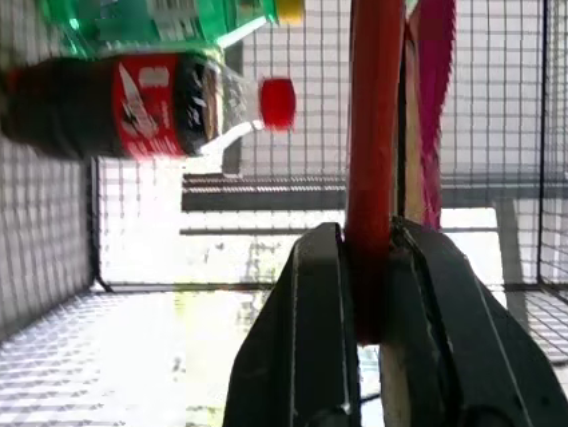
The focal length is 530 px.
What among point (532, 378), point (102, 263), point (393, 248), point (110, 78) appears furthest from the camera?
point (102, 263)

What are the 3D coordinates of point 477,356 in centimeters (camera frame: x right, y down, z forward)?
(2.3, 1.7, 6.3)

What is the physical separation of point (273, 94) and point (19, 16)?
0.15 m

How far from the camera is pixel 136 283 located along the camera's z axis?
44.1 centimetres

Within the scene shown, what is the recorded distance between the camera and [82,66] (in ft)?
0.96

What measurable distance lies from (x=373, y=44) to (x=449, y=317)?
4.1 centimetres

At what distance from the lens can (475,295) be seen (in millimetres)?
72

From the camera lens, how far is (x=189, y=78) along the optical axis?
0.28m

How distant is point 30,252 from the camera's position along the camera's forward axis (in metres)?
0.32

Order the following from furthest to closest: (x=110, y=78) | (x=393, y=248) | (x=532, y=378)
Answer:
(x=110, y=78) > (x=393, y=248) > (x=532, y=378)

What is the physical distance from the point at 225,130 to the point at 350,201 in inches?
8.84

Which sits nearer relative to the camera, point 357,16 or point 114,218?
point 357,16

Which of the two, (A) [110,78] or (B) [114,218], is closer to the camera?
(A) [110,78]

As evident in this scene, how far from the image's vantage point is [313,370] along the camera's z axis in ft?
0.21

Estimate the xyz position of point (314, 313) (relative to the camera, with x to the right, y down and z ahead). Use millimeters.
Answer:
(4, 13, 70)

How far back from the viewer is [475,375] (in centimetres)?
6.1

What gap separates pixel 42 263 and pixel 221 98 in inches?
5.93

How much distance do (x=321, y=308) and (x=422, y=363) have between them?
15 millimetres

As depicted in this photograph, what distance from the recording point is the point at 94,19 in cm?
32.6

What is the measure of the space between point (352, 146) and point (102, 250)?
0.37 m

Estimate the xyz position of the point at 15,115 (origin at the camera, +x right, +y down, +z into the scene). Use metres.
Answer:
(-0.146, -0.053, 0.291)

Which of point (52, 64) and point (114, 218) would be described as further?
point (114, 218)

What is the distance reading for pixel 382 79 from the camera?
0.256 feet
